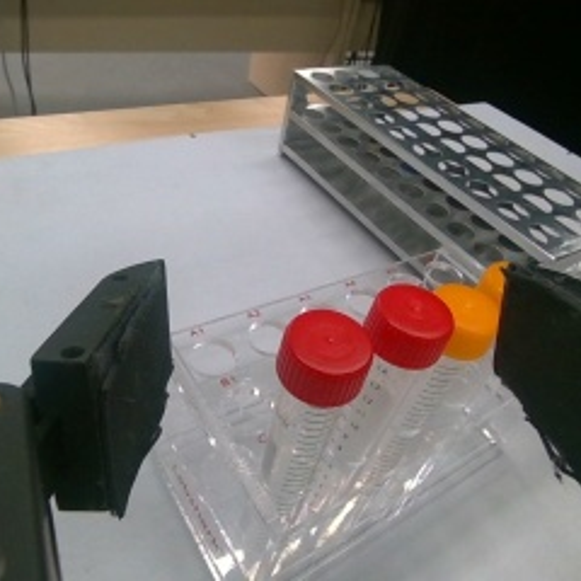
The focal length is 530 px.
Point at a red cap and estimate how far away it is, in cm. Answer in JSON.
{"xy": [325, 357], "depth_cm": 11.5}
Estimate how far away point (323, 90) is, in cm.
38.1
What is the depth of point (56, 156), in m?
0.389
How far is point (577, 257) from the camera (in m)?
0.278
